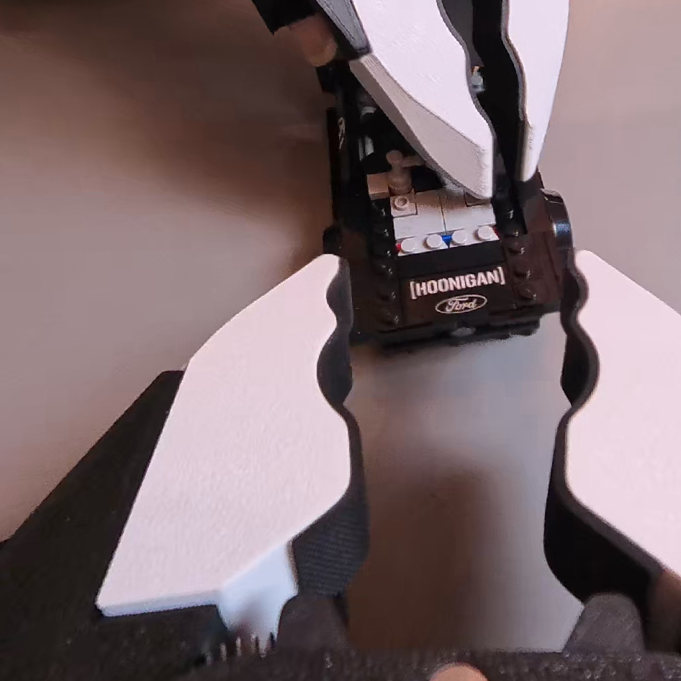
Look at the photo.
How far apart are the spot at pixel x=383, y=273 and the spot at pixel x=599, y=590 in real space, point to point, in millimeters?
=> 118 mm
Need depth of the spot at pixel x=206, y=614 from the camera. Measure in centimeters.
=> 6.7 cm
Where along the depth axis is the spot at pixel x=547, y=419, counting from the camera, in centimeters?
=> 17.1 cm
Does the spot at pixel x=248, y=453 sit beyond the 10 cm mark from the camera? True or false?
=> false
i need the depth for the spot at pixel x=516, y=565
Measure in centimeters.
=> 15.9 cm
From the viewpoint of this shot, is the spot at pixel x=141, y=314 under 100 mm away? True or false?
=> false
